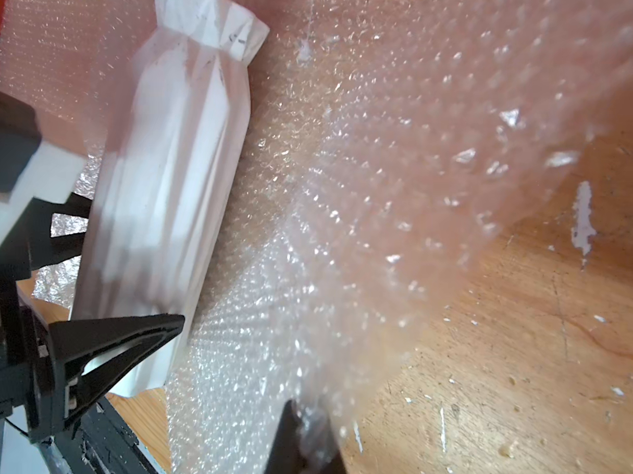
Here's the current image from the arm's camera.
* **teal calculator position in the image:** Teal calculator not visible.
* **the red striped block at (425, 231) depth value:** Red striped block not visible.
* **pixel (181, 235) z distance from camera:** 21.6 cm.
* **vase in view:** Yes.
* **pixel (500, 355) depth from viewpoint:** 17.1 cm.
